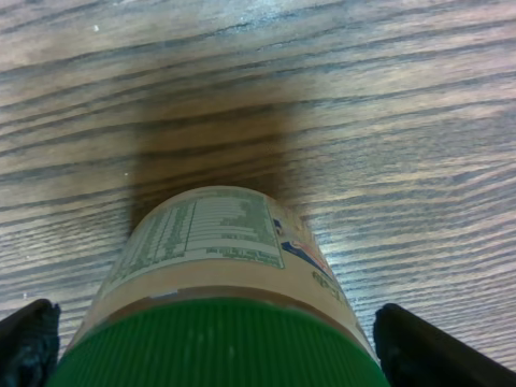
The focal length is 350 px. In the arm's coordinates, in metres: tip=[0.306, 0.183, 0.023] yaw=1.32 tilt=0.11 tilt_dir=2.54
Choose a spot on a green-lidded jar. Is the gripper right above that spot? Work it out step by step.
Green-lidded jar: pixel (220, 311)
Spot straight below the gripper: (222, 261)
Gap right in the picture ≈ -0.002 m
Gap up in the picture ≈ 0.026 m (measured parallel to the ground, though from here the point appears below the landing spot)
Picture right, in the arm's axes = (cos(yaw), sin(yaw)) = (cos(1.32), sin(1.32)) = (0.248, 0.969)
Picture up, in the arm's axes = (-sin(yaw), cos(yaw)) = (-0.969, 0.248)
Move = gap right * picture right + gap up * picture up = -0.002 * (0.248, 0.969) + 0.026 * (-0.969, 0.248) = (-0.026, 0.005) m
Target = tip + move = (0.306, 0.183) + (-0.026, 0.005) = (0.280, 0.188) m
Length of the move = sqrt((-0.026)^2 + 0.005^2) = 0.026 m
Lined up (within 0.02 m)? 0.026 >= 0.02, so no
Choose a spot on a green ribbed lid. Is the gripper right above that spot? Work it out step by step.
Green ribbed lid: pixel (211, 342)
Spot straight below the gripper: (222, 261)
Gap right in the picture ≈ -0.003 m
Gap up in the picture ≈ 0.025 m (measured parallel to the ground, though from here the point appears below the landing spot)
Picture right, in the arm's axes = (cos(yaw), sin(yaw)) = (cos(1.32), sin(1.32)) = (0.248, 0.969)
Picture up, in the arm's axes = (-sin(yaw), cos(yaw)) = (-0.969, 0.248)
Move = gap right * picture right + gap up * picture up = -0.003 * (0.248, 0.969) + 0.025 * (-0.969, 0.248) = (-0.025, 0.003) m
Target = tip + move = (0.306, 0.183) + (-0.025, 0.003) = (0.281, 0.186) m
Length of the move = sqrt((-0.025)^2 + 0.003^2) = 0.025 m
Lined up (within 0.02 m)? 0.025 >= 0.02, so no
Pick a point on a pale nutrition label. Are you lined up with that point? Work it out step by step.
Pale nutrition label: pixel (215, 225)
Spot straight below the gripper: (222, 261)
Gap right in the picture ≈ -0.002 m
Gap up in the picture ≈ 0.028 m
Picture right, in the arm's axes = (cos(yaw), sin(yaw)) = (cos(1.32), sin(1.32)) = (0.248, 0.969)
Picture up, in the arm's axes = (-sin(yaw), cos(yaw)) = (-0.969, 0.248)
Move = gap right * picture right + gap up * picture up = -0.002 * (0.248, 0.969) + 0.028 * (-0.969, 0.248) = (-0.028, 0.005) m
Target = tip + move = (0.306, 0.183) + (-0.028, 0.005) = (0.278, 0.188) m
Length of the move = sqrt((-0.028)^2 + 0.005^2) = 0.028 m
Lined up (within 0.02 m)? 0.028 >= 0.02, so no
